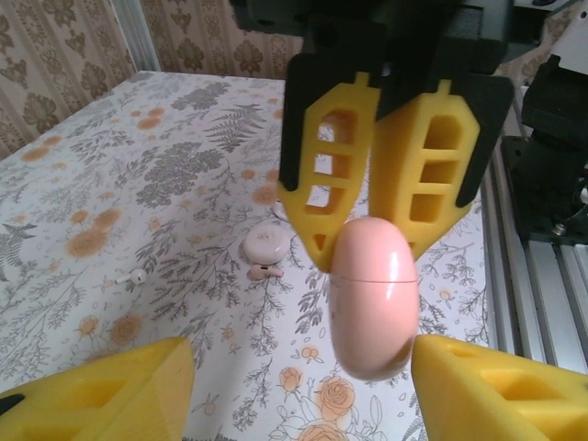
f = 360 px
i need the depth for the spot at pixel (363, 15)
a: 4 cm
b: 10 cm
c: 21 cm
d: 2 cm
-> b
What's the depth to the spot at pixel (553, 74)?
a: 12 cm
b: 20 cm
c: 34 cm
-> c
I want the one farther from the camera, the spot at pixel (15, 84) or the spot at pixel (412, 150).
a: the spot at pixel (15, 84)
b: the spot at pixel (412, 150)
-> a
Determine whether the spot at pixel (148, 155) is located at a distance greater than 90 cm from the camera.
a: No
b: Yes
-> a
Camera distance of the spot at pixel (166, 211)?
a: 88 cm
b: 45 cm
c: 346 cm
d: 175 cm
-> b
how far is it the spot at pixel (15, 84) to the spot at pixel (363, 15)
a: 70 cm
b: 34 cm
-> a
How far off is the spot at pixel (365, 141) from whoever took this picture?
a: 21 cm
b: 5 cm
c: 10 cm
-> c
